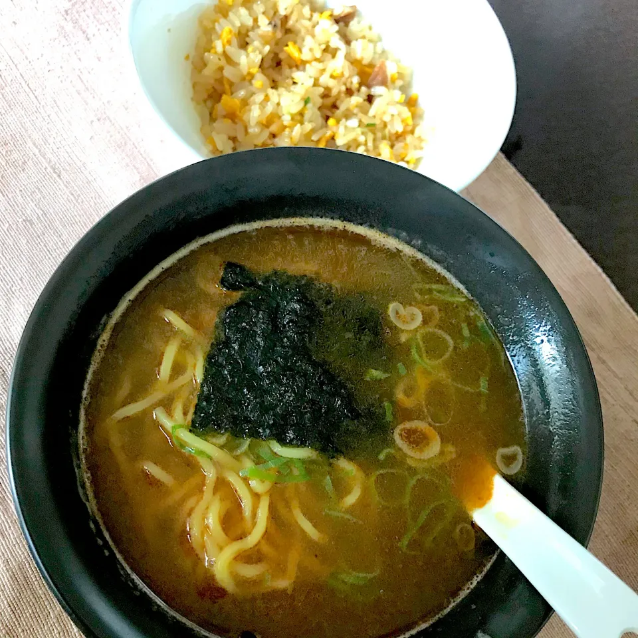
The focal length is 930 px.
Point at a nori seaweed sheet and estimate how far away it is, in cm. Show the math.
Pixel: (292, 365)
Edge pixels: (217, 318), (386, 423)
Size in pixels = sqrt((386 - 217)^2 + (423 - 318)^2) = 199 px
Physical size: about 6.8 cm
Depth = focal length * physical size / size in pixels = 930 * 6.8 / 199 = 31.8 cm
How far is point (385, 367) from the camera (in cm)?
32.5
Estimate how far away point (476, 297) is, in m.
0.33
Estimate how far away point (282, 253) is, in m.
0.33
